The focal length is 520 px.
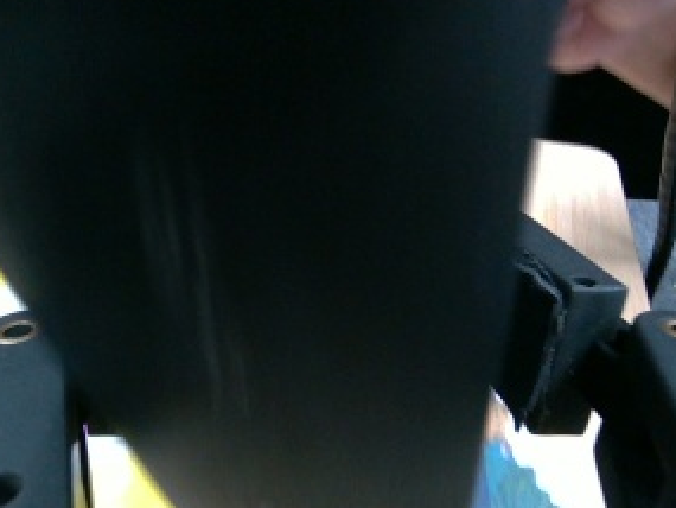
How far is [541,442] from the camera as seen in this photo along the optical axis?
10.77 inches

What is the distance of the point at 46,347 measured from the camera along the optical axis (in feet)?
0.219

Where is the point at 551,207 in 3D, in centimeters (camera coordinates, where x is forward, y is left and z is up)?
(42.4, -16.6, 3.7)

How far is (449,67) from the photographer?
5.1 cm

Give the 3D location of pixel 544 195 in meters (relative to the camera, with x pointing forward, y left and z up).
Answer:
(0.438, -0.166, 0.047)

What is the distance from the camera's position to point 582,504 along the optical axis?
0.251 m

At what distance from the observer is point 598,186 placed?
0.449 metres

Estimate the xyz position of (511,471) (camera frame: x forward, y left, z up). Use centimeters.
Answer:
(22.8, -7.3, -9.2)

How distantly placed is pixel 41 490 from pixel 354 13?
55 millimetres

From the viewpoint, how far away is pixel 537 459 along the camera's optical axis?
10.49 inches

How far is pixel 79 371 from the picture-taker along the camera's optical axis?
2.52 inches

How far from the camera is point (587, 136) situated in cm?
53.2

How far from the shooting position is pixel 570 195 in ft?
1.437
